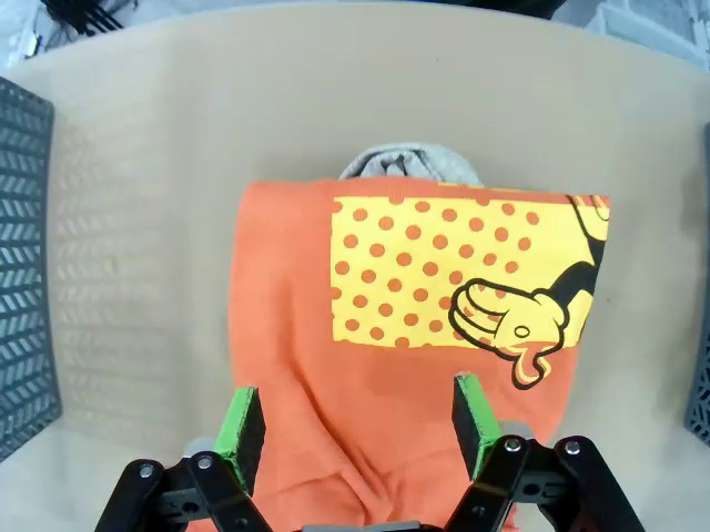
Check which of the surface at column 469, row 299 and the surface at column 173, row 345 is farther from the camera.
Answer:
surface at column 173, row 345
How far does the surface at column 192, row 248 sit from the surface at column 202, row 143 (centimetres)? No need to be exact.
Answer:
7
Find the depth of the surface at column 192, row 248. Report lengths in centimetres. No need to be exact.
Answer:
25
Could you check which is nearer to the camera, the surface at column 66, row 215 or the surface at column 464, row 233?
Answer:
surface at column 464, row 233
which one is more distant the surface at column 354, row 191 or the surface at column 202, row 143
Answer:
surface at column 202, row 143
Distance, the surface at column 173, row 345 to the surface at column 469, row 299 (centimetres)? No need to be exact.
Answer:
20
Measure the straight-line distance from the surface at column 354, row 191 to the surface at column 66, row 215. Report lengths in centimetres. No need to be exact.
Answer:
24
